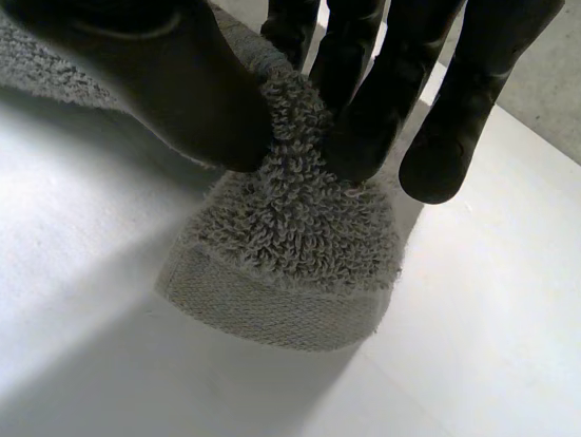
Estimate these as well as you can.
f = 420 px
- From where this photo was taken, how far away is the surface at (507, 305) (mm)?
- 242 mm
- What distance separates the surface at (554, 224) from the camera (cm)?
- 35.6 cm
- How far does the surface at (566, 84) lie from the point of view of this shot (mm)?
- 540 mm
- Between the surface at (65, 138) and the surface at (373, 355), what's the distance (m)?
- 0.162 m
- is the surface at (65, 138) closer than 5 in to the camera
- nope
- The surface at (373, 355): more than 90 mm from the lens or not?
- yep
